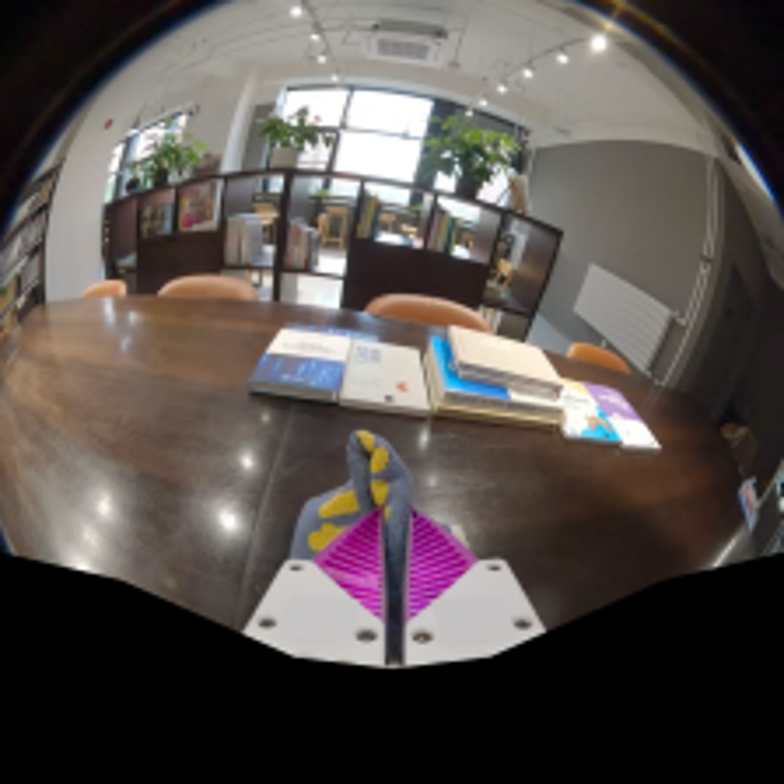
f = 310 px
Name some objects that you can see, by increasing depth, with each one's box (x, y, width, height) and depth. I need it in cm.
- blue and white book: [430, 336, 134, 84], 51.0 cm
- blue and white book: [248, 326, 102, 76], 52.4 cm
- white book: [340, 340, 90, 76], 55.8 cm
- thick beige book: [448, 326, 116, 70], 55.9 cm
- thick beige book: [424, 350, 136, 80], 58.4 cm
- blue and white book: [560, 378, 63, 66], 59.8 cm
- orange chair: [158, 276, 101, 25], 79.5 cm
- orange chair: [364, 294, 130, 38], 87.8 cm
- orange chair: [567, 343, 67, 31], 96.6 cm
- green potted plant: [420, 116, 105, 84], 119.4 cm
- framed picture: [178, 178, 46, 53], 129.8 cm
- dark wooden bookshelf: [102, 168, 462, 154], 148.3 cm
- white radiator: [574, 266, 98, 105], 228.6 cm

